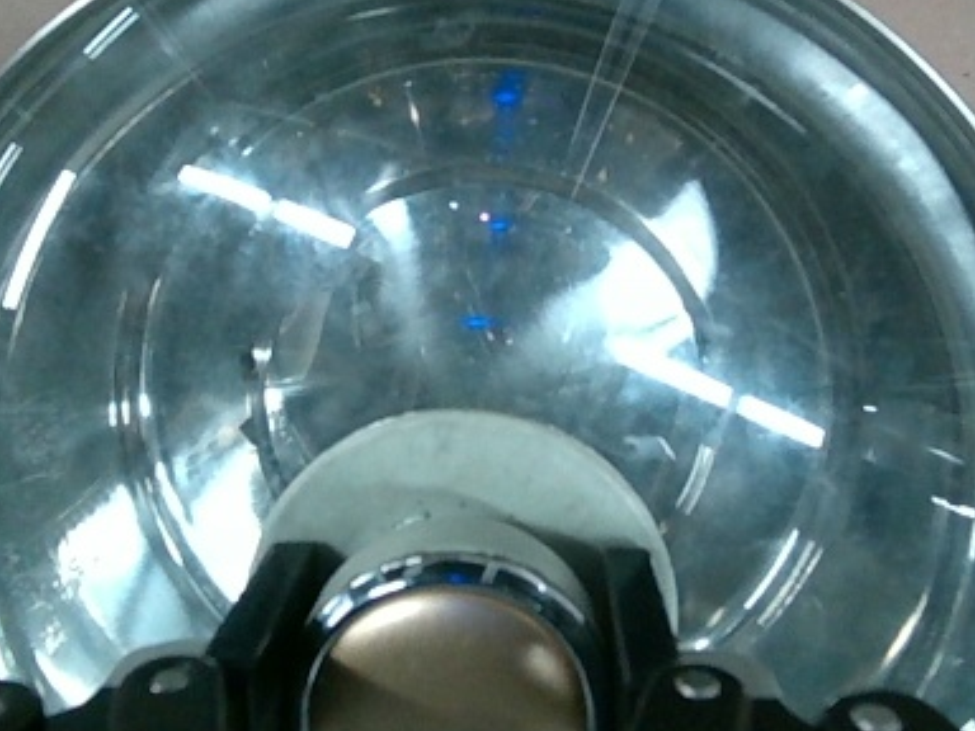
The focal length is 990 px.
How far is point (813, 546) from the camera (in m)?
0.237
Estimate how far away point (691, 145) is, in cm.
22.7
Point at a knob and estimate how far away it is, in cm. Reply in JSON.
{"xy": [455, 722], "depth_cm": 12.7}
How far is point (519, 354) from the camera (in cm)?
28.1
